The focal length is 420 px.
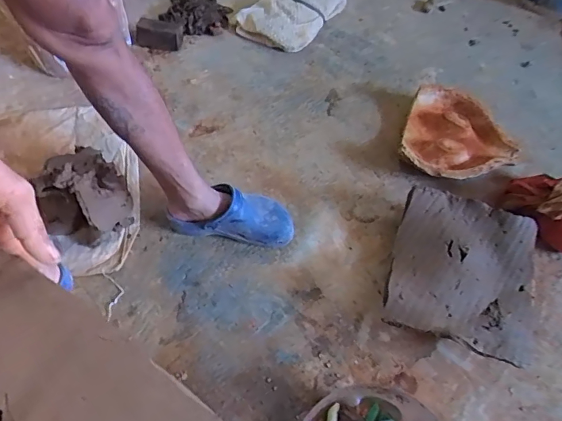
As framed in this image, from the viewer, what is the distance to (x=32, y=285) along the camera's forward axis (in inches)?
13.91

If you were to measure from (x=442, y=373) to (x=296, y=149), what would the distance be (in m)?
0.546

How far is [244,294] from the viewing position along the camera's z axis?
0.810 metres

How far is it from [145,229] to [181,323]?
0.217 meters

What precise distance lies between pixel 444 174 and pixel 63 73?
953mm

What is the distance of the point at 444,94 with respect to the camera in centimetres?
102.3

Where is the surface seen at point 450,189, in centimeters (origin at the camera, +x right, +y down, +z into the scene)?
(35.7, -4.4, 89.4)

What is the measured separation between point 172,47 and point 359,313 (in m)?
0.838

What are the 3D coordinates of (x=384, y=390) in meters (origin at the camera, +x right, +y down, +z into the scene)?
(0.161, 0.282, 0.663)

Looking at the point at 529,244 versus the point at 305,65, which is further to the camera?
the point at 305,65

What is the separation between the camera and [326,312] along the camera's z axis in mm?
798

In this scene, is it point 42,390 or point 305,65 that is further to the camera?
point 305,65

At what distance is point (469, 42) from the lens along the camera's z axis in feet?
3.889

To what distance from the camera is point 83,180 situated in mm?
815

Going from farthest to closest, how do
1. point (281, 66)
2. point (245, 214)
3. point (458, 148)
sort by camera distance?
1. point (281, 66)
2. point (458, 148)
3. point (245, 214)

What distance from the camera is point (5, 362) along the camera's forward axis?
320 millimetres

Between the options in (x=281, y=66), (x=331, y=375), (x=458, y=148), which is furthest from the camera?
(x=281, y=66)

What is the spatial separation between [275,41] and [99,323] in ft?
3.244

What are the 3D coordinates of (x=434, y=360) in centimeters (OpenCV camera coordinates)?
(27.3, 26.7, 75.2)

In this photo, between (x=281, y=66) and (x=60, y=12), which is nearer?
(x=60, y=12)

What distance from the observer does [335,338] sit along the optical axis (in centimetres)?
78.0

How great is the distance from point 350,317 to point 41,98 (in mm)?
908

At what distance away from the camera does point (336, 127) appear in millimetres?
1066
